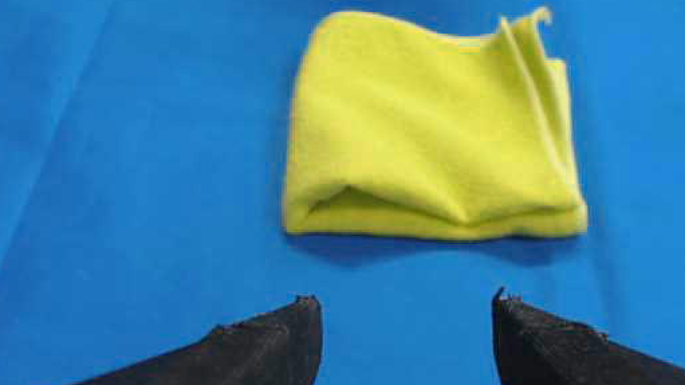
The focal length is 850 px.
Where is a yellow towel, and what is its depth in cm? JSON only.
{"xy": [432, 136], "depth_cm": 42.2}
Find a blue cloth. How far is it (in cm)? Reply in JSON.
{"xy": [140, 83], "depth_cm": 47.4}
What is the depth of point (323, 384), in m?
0.362
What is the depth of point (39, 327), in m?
0.375
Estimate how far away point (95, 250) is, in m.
0.402
